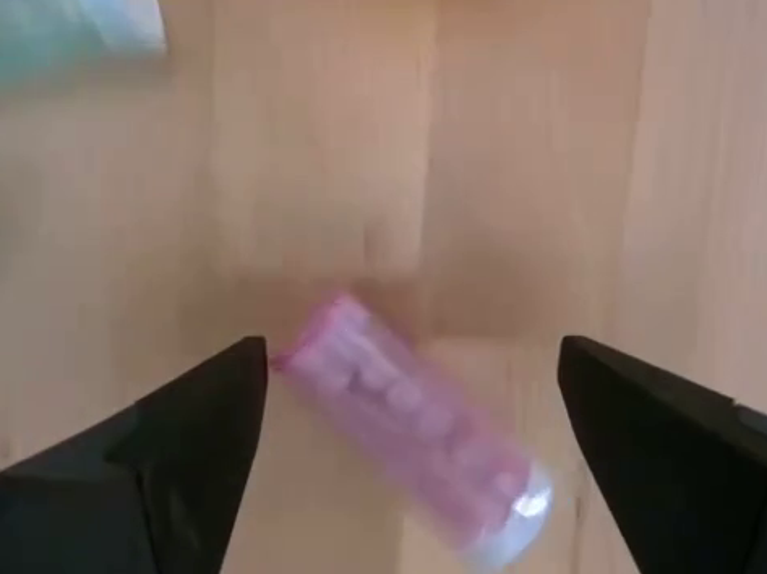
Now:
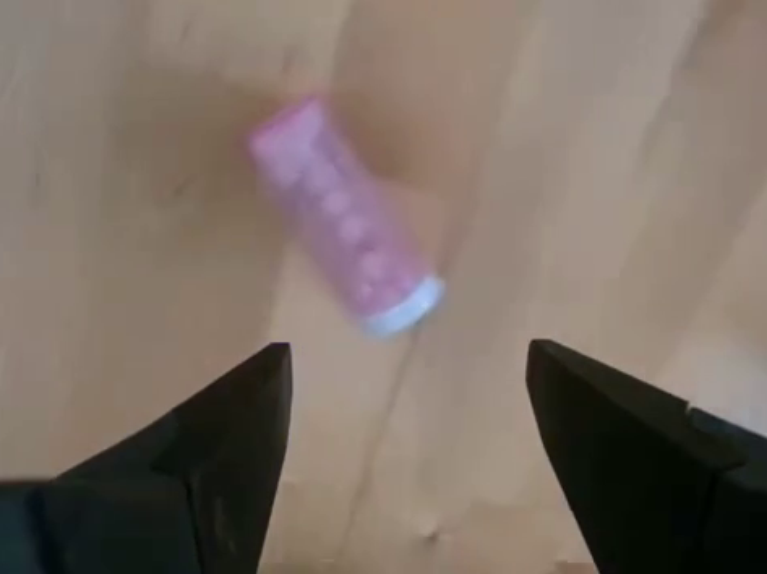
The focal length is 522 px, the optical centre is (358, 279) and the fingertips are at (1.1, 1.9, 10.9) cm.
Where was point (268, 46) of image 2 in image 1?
[344, 228]
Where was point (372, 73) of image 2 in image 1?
[467, 225]
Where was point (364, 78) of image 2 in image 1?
[457, 233]
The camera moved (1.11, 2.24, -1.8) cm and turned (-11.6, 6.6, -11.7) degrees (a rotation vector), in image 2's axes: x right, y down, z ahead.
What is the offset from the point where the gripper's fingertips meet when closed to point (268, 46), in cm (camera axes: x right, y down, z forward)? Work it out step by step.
In image 1: (344, 228)
Lens distortion: small
With the camera's turn undone = (344, 228) rotated by (11.6, -6.6, 11.7) degrees = (304, 109)
Parallax in y = 109 − 46 = 63 px
Pixels from centre = 109 − 279 = -170 px
Depth = (focal length × move down − pixels from centre × move ahead) / parallax = (522 × 2.24 − (-170) × (-1.8)) / 63 = (1169.28 − 306) / 63 = 863.28 / 63 = 13.7 cm
Right of the camera = (x − centre x) × depth / focal length = (268 − 358) × 13.7 / 522 = -2.4 cm
Down from the camera = (y − centre y) × depth / focal length = (46 − 279) × 13.7 / 522 = -6.1 cm
Offset = (right, down, depth) − fingertips = (-2.4, -6.1, 13.7) − (1.1, 1.9, 10.9) = (-3.5, -8.0, 2.8) cm
Between the fingers? no
